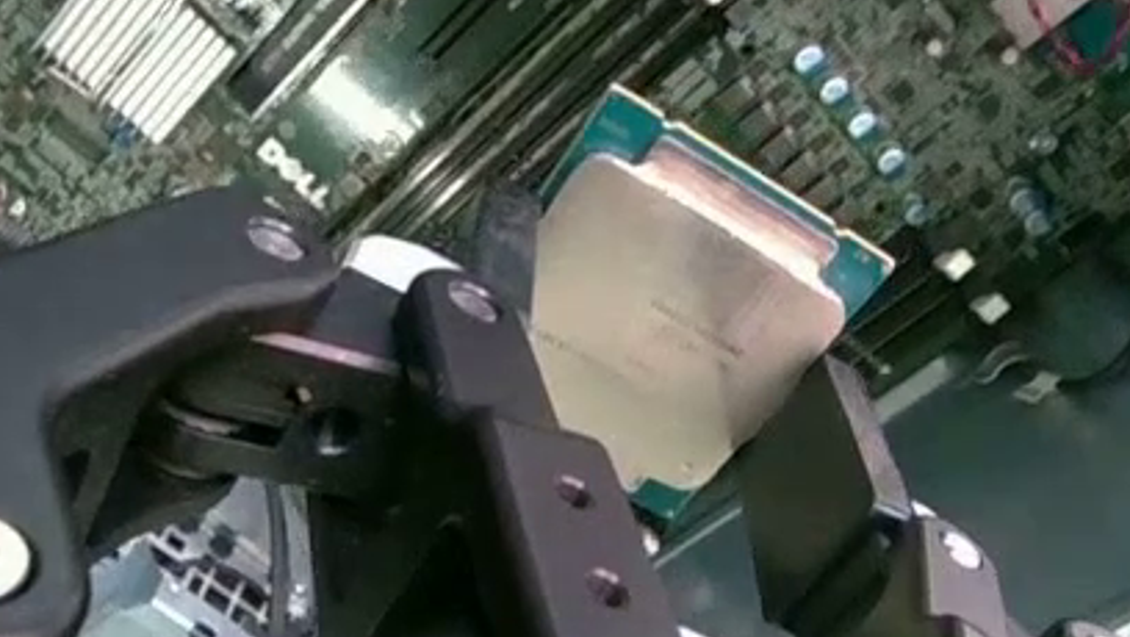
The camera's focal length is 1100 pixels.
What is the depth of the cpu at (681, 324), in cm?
15.2
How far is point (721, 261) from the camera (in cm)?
14.0
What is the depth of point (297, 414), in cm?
10.1
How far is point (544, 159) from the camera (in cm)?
33.9
